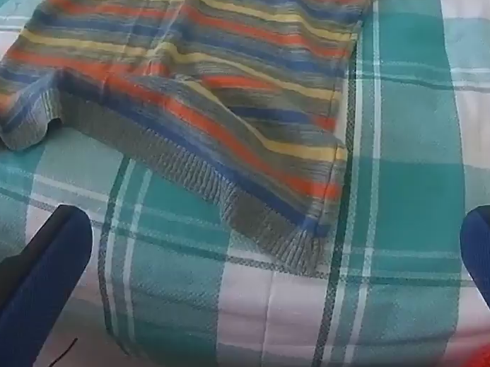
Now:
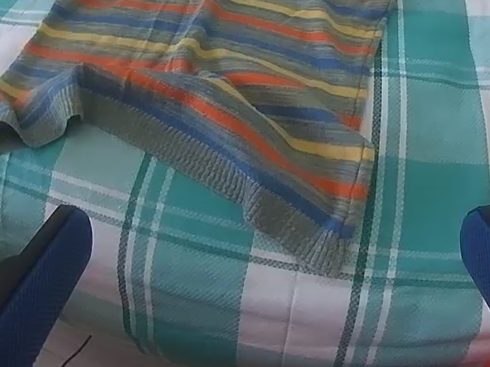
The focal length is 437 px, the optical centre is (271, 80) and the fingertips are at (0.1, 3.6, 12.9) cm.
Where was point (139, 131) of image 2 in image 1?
[118, 134]
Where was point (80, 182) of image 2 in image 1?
[61, 185]
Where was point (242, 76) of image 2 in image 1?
[218, 79]
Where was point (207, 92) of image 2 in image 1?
[183, 95]
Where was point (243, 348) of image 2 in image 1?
[223, 347]
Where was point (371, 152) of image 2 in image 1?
[345, 152]
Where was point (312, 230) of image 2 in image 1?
[287, 230]
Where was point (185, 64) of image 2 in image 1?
[162, 68]
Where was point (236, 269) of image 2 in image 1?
[213, 269]
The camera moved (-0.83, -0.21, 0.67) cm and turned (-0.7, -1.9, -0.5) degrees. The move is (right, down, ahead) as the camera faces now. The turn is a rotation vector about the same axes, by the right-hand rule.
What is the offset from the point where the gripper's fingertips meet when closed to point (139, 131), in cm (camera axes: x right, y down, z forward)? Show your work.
Match in image 1: (118, 134)
Lens distortion: small
Without the rotation = (118, 134) rotated by (0.7, 1.9, 0.5) degrees = (134, 127)
Shift in x = 134 - 139 = -5 px, too small to triangulate
Depth by eye ~ 34.5 cm
Right of the camera ~ -10.8 cm
Down from the camera ~ 4.2 cm
Offset = (right, down, depth) - fingertips = (-10.8, 4.2, 34.5) - (0.1, 3.6, 12.9) = (-10.9, 0.6, 21.6) cm
Would closing now pinch that exact spot? no
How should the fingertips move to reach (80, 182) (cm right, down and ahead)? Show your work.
Match in image 1: (61, 185)
Lens distortion: too large to triangulate
Depth by eye ~ 32.9 cm
Right of the camera ~ -15.7 cm
Down from the camera ~ 8.5 cm
Offset = (right, down, depth) - fingertips = (-15.7, 8.5, 32.9) - (0.1, 3.6, 12.9) = (-15.8, 4.9, 20.0) cm
Would closing now pinch that exact spot? no
